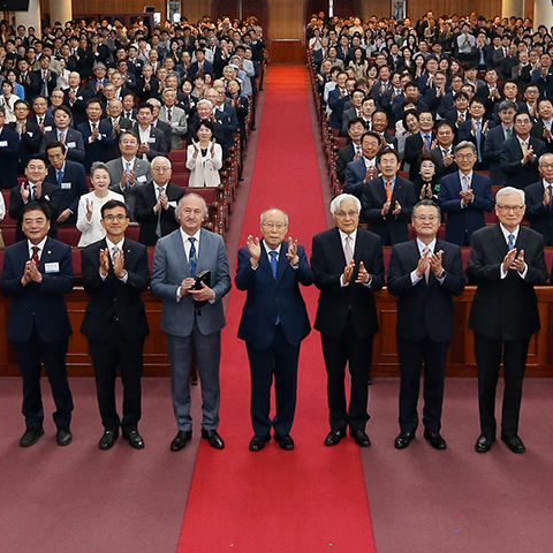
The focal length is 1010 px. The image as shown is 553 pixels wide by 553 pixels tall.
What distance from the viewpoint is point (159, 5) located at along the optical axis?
33301 mm

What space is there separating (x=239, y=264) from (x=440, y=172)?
3.08 m

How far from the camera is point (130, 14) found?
1296 inches

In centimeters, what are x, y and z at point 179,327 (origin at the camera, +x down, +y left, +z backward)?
(30, 57, -598)

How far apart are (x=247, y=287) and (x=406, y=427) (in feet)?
4.30

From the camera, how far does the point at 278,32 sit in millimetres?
34515

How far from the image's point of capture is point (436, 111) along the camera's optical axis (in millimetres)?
12353

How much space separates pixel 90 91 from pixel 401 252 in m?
8.80

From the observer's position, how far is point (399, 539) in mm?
5161

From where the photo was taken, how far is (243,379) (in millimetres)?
7335

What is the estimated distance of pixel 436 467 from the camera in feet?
19.5

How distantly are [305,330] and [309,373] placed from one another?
59.6 inches

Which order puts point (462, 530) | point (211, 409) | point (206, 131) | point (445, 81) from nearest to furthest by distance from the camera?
point (462, 530) < point (211, 409) < point (206, 131) < point (445, 81)

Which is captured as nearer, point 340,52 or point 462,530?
point 462,530

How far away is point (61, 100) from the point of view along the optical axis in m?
10.6

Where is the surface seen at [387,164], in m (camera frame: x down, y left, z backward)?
(-0.85, -0.85, -7.63)

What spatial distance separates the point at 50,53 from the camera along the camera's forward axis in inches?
713

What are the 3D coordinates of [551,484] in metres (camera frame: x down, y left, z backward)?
(1.16, -1.54, -5.70)

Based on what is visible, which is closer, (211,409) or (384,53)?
(211,409)

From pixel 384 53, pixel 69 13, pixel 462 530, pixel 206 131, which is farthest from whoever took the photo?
pixel 69 13

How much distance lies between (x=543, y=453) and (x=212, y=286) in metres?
2.22

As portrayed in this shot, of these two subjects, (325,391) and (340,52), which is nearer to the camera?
(325,391)

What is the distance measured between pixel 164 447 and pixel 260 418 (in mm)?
632
